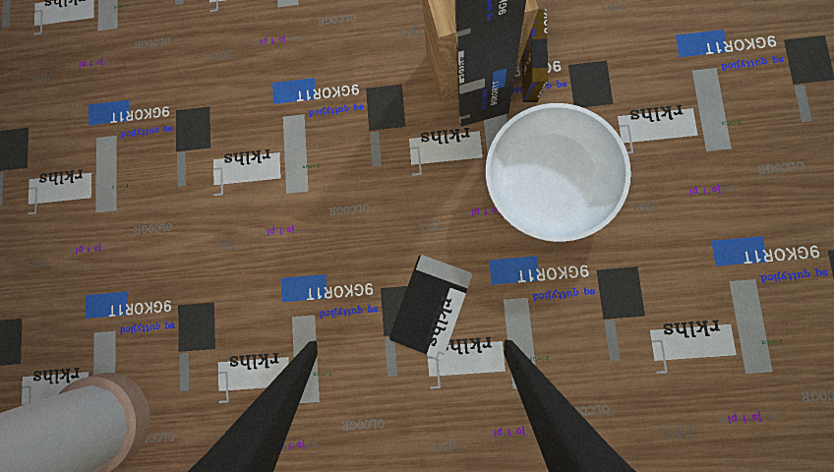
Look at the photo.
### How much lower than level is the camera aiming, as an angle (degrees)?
83 deg

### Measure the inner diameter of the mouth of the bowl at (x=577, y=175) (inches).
5 inches

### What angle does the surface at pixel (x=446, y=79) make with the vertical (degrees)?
0 deg

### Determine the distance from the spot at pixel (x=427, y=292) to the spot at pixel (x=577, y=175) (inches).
7 inches

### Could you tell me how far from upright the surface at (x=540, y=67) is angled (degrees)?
90 deg

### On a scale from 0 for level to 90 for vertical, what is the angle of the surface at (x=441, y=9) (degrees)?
0 deg

